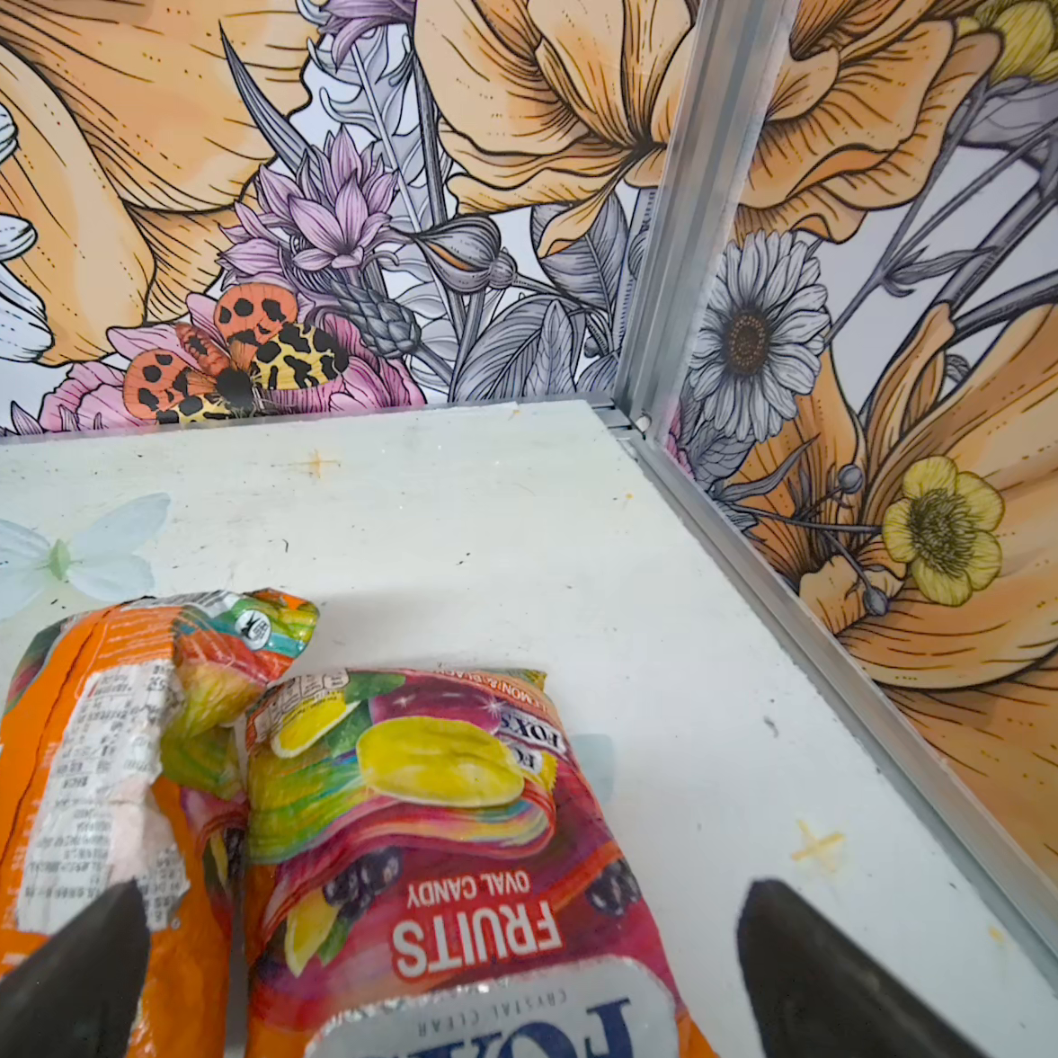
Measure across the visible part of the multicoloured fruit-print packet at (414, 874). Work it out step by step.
True span: about 11.3 cm
Edges: (245, 874), (632, 874)
Span in pixels = 632 - 245 = 387 px
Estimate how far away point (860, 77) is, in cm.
30.2
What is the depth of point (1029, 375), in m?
0.247
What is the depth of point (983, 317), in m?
0.261
